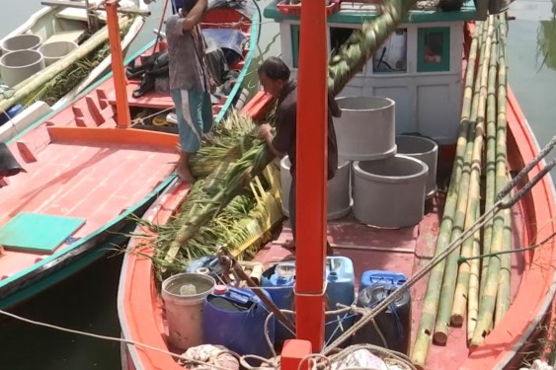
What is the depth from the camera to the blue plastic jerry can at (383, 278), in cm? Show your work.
Edges: (360, 280), (407, 277)
Real size across the line of sight ≈ 28.5 cm
Apparent size = √((407 − 360)² + (280 − 277)²) = 47 px
Focal length ≈ 730 px
Depth = focal length × real size / apparent size = 730 × 28.5 / 47 = 442.7 cm
